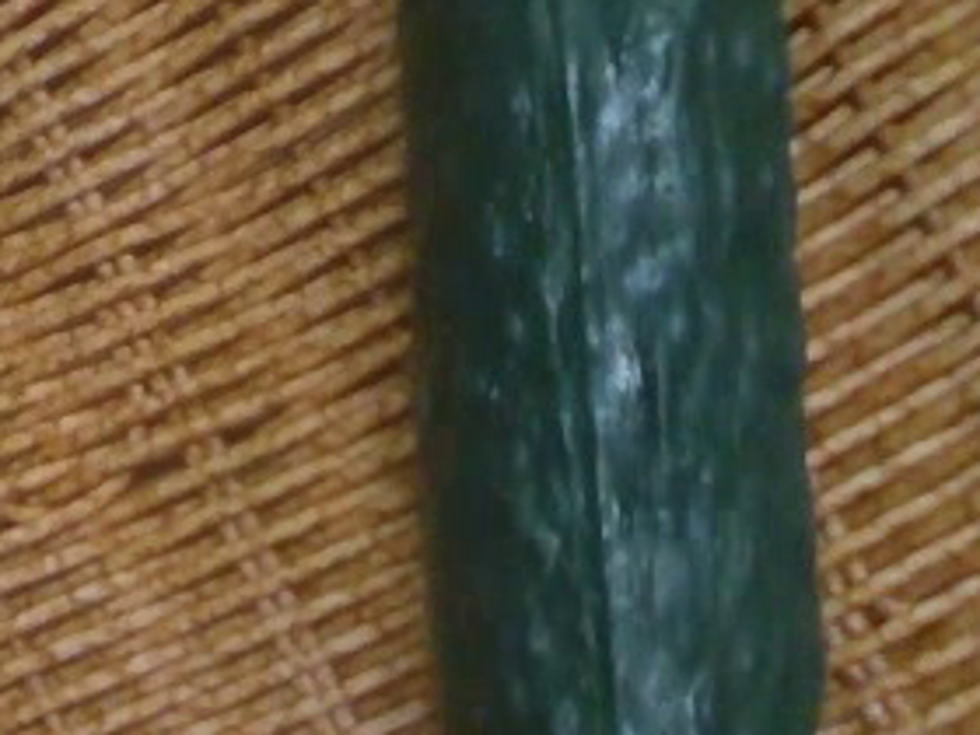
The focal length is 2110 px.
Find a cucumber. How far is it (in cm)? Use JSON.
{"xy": [603, 400], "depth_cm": 17.5}
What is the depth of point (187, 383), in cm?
25.3
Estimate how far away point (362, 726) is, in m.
0.246
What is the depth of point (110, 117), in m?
0.256
